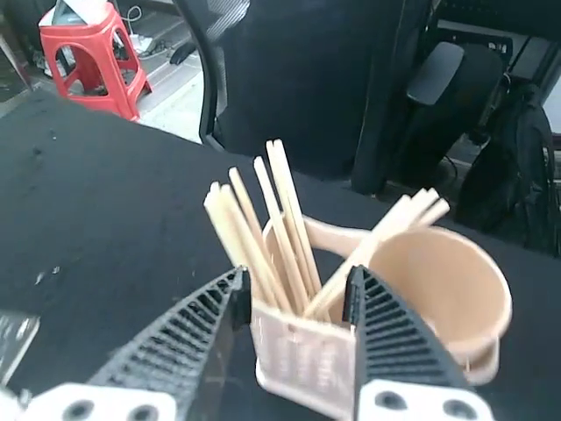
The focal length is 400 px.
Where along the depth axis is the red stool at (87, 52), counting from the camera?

1432 millimeters

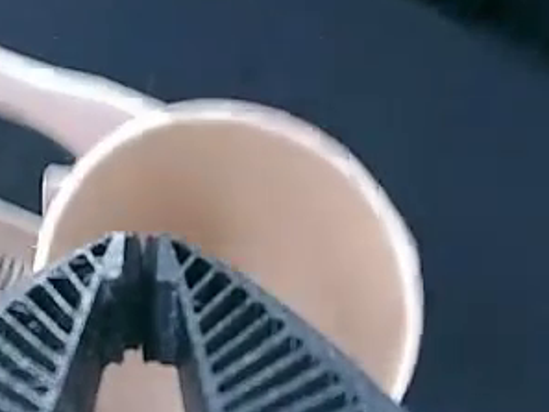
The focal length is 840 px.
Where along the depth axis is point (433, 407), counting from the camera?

346 millimeters

